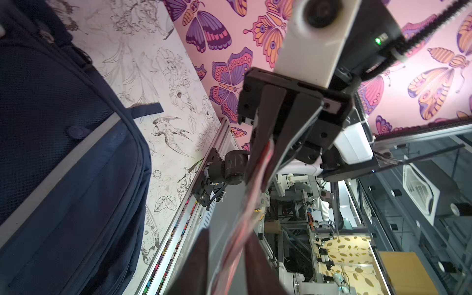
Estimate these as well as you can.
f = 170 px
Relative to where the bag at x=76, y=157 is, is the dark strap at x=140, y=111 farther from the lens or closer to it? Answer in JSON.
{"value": "farther"}
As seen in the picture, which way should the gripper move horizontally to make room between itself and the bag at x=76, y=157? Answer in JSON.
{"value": "right"}
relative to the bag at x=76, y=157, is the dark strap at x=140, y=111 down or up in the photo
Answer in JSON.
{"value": "up"}
